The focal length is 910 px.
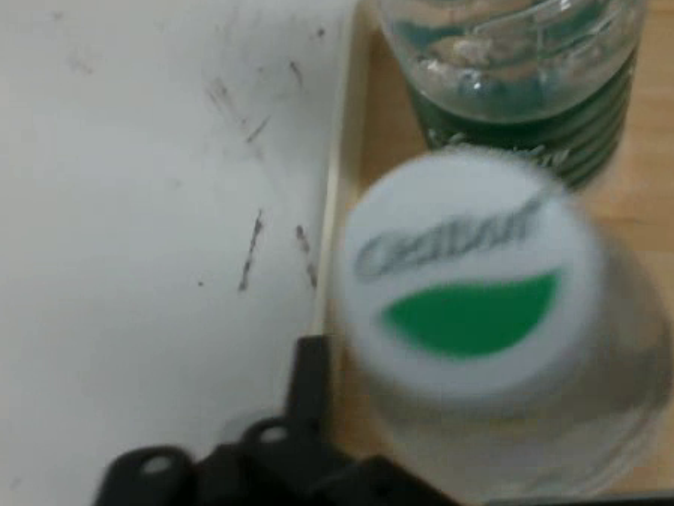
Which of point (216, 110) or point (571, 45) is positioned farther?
point (216, 110)

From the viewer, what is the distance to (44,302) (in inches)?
12.95

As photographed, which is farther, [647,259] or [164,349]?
[164,349]

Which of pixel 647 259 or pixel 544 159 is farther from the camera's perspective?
pixel 647 259

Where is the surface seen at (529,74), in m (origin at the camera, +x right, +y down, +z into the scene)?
(0.042, -0.039, 0.196)

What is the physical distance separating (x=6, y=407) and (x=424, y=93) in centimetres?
19.2

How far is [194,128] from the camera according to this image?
0.338 m

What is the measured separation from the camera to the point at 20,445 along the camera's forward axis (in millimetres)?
315

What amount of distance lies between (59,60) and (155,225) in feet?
0.268

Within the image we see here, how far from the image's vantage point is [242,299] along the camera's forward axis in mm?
316

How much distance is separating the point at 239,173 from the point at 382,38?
0.232 ft

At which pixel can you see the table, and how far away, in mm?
(83, 192), 339 mm

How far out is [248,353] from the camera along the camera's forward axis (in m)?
0.310

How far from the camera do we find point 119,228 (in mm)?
332

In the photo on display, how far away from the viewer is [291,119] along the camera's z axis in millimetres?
331

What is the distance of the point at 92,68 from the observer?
1.160 ft

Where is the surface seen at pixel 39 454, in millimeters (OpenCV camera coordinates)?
(-100, 68, 313)

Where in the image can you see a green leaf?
[476,317]

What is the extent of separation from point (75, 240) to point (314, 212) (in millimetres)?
88
